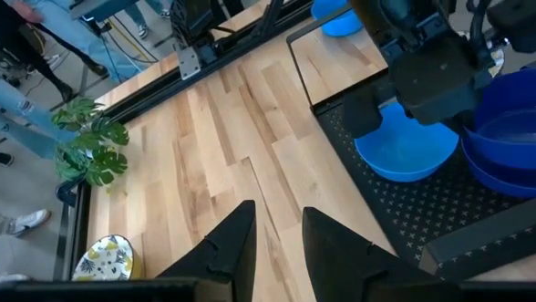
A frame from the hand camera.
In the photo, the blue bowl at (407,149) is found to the right of the gripper.
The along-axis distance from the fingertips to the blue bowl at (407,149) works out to 28.9 cm.
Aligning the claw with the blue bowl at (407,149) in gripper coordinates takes 19.9 cm right and 5.8 cm down.
